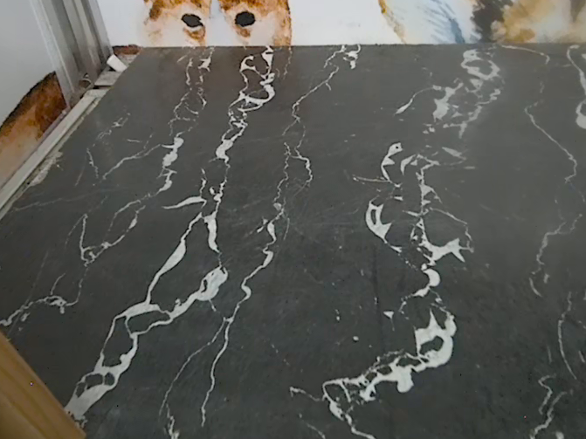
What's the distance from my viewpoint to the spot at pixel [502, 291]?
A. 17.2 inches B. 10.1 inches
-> B
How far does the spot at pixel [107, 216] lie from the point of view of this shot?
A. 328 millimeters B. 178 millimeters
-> A
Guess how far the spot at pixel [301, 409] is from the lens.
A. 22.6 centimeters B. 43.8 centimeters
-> A
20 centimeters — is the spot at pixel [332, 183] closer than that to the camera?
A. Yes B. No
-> B
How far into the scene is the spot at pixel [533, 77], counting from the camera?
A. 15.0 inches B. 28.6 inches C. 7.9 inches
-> A
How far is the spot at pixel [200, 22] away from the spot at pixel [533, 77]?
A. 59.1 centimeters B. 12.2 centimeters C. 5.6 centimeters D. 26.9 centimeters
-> D
